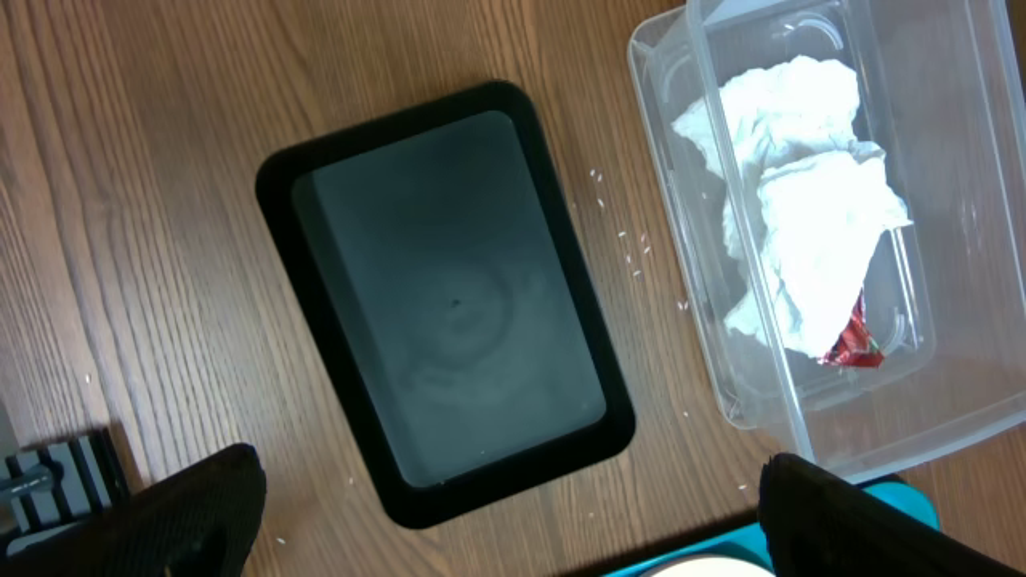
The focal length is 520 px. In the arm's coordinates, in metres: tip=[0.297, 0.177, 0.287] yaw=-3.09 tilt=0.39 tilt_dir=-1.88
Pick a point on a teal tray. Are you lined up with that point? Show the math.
Teal tray: pixel (739, 544)
Spot straight below the gripper: (456, 299)
Error right in the image ≈ 0.234 m
Error up in the image ≈ -0.206 m
Image right, in the arm's axes = (cos(yaw), sin(yaw)) = (cos(-3.09), sin(-3.09)) = (-0.999, -0.052)
Image up, in the arm's axes = (-sin(yaw), cos(yaw)) = (0.052, -0.999)
Move = error right × image right + error up × image up = 0.234 × (-0.999, -0.052) + (-0.206) × (0.052, -0.999) = (-0.244, 0.194) m
New position = tip + move = (0.297, 0.177) + (-0.244, 0.194) = (0.053, 0.371) m
Length of the move = √((-0.244)² + 0.194²) = 0.312 m
Lined up (within 0.02 m)? 0.312 ≥ 0.02, so no
